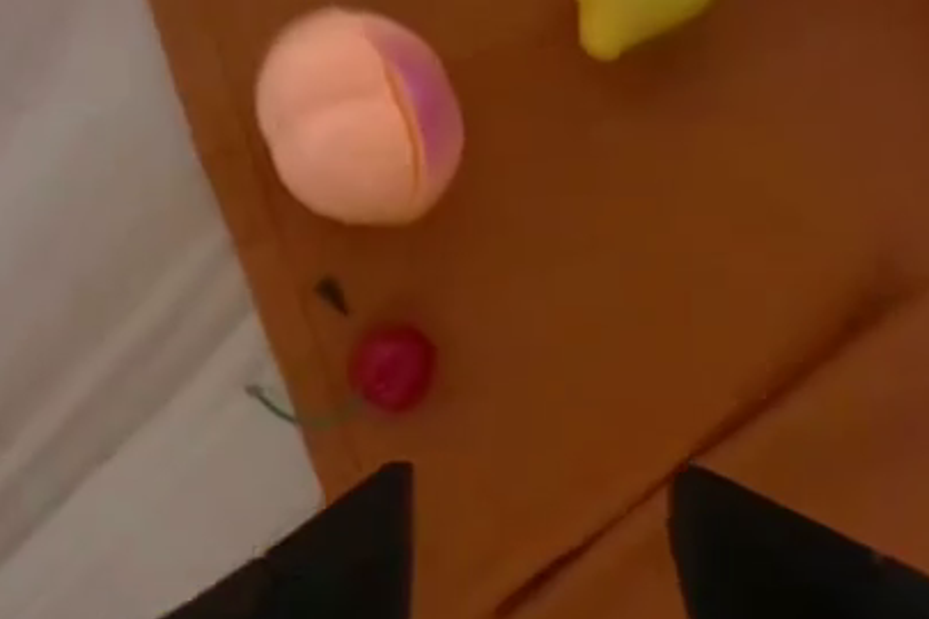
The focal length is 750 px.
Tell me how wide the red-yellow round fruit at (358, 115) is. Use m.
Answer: About 0.048m.
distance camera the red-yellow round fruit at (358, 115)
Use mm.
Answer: About 175mm.
